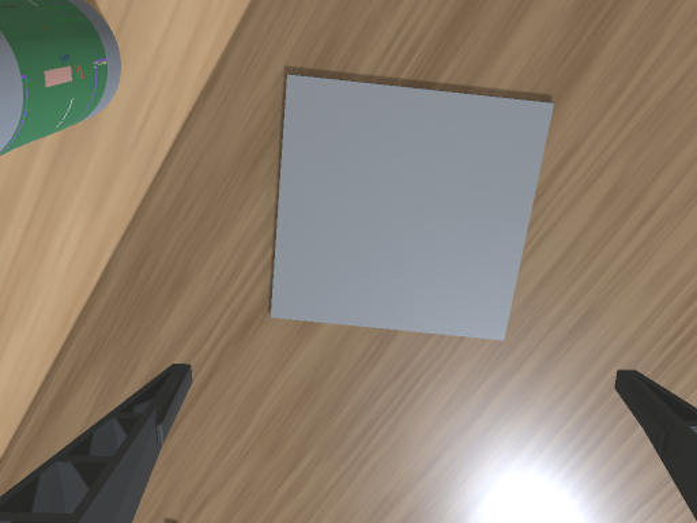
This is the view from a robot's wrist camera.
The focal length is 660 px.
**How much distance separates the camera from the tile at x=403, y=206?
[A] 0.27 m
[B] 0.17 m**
[A]

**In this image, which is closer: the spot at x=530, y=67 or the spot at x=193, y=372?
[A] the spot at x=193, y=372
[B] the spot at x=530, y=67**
[B]

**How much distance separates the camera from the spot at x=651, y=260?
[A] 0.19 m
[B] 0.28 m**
[B]

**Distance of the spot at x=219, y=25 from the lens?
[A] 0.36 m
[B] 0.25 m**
[B]

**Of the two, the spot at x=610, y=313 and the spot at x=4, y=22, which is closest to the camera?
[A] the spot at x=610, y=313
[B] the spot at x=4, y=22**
[B]

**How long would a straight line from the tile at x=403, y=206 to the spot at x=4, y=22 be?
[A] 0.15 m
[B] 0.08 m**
[A]

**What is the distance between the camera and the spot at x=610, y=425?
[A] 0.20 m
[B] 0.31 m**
[B]

